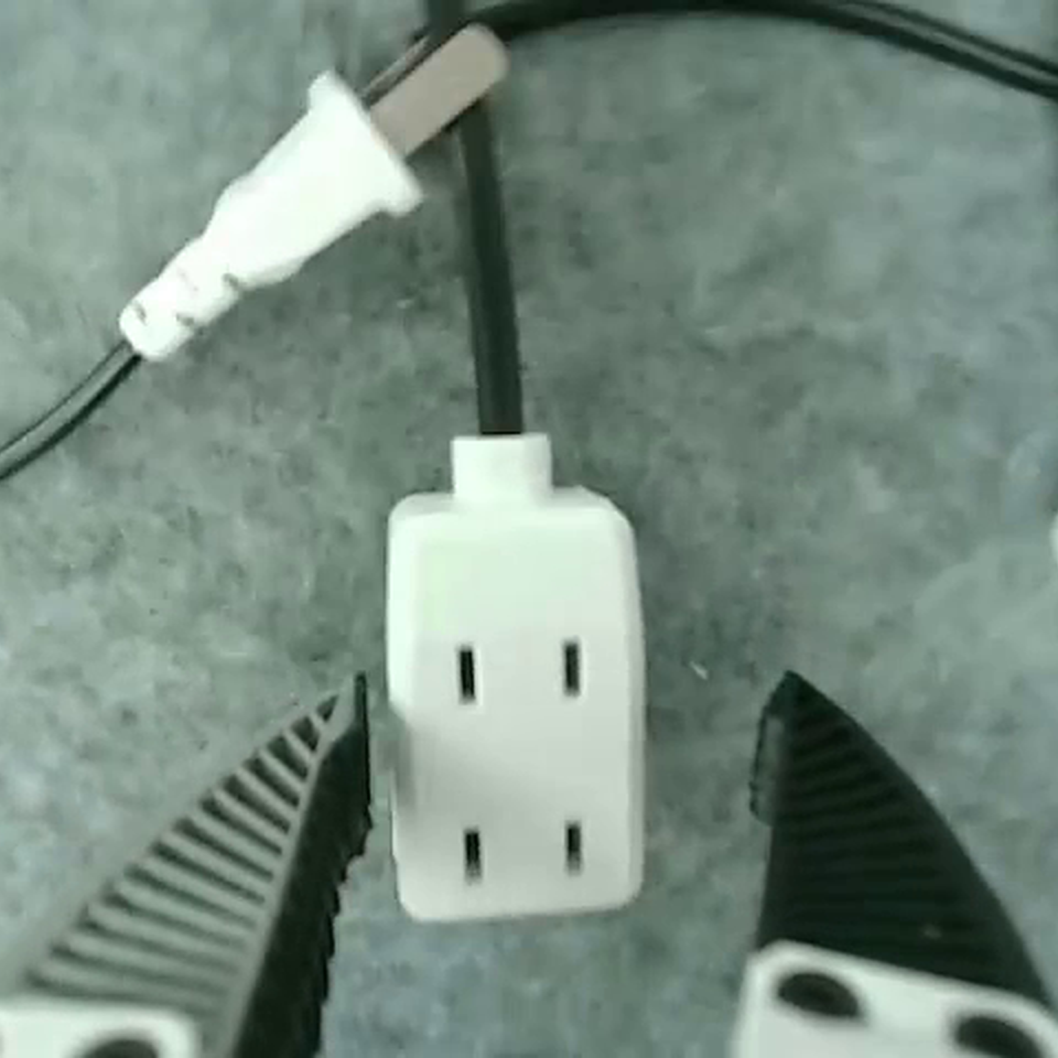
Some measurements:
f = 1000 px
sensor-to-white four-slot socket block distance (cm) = 12.0
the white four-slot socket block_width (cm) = 3.1
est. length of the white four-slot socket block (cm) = 6.0
